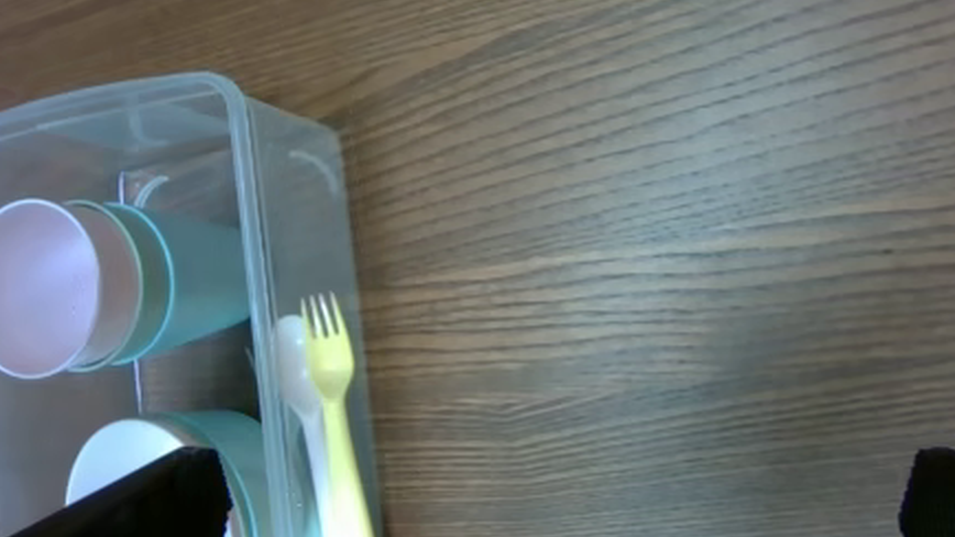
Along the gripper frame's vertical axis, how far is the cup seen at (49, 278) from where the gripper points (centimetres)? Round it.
It's 7 centimetres down.
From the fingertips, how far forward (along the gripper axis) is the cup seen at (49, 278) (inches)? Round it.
Roughly 7 inches.
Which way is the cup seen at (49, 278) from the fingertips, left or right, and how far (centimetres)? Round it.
Just about 21 centimetres to the left.
